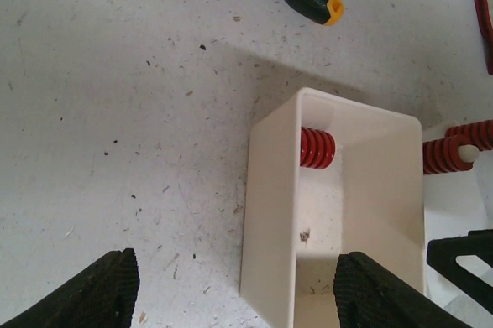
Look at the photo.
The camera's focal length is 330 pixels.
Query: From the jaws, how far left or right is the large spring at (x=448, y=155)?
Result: 16.5 centimetres right
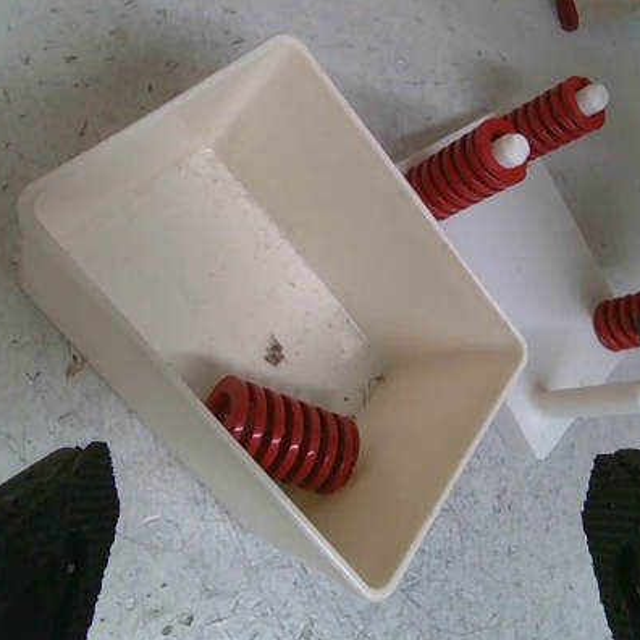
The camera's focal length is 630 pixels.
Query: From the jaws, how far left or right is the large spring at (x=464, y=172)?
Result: 4.4 centimetres right
